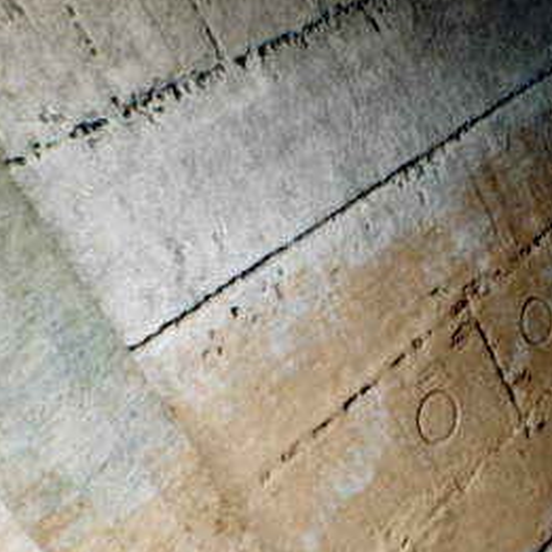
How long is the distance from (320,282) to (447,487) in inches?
21.7

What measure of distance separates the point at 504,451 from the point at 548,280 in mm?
433

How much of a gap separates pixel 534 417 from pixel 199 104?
1.05 m

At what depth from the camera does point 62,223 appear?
110 cm

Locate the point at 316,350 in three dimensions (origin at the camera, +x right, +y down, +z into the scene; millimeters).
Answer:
(84, 144, 1301)

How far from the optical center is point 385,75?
1.39m

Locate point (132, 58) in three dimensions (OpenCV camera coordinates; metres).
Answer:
(-0.23, -0.36, 1.16)

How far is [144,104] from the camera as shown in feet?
3.83

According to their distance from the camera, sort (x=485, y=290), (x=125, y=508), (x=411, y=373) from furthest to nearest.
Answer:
(x=485, y=290)
(x=411, y=373)
(x=125, y=508)

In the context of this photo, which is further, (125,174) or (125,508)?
(125,174)

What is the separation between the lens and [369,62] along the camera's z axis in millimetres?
1373

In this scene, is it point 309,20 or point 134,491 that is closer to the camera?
point 134,491

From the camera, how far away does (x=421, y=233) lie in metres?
1.42

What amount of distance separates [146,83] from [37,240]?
1.06ft

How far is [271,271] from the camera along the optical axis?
1.26 meters

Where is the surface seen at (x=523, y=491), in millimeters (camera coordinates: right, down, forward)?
(597, 518, 1547)

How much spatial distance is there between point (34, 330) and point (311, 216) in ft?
1.76

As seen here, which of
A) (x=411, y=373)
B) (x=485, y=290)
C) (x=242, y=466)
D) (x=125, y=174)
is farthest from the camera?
(x=485, y=290)

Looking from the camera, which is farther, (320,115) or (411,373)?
(411,373)

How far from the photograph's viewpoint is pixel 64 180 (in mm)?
1107

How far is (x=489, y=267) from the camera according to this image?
1.51 metres

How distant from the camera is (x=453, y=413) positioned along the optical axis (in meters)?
1.45

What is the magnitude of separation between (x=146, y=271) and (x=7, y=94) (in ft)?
1.09
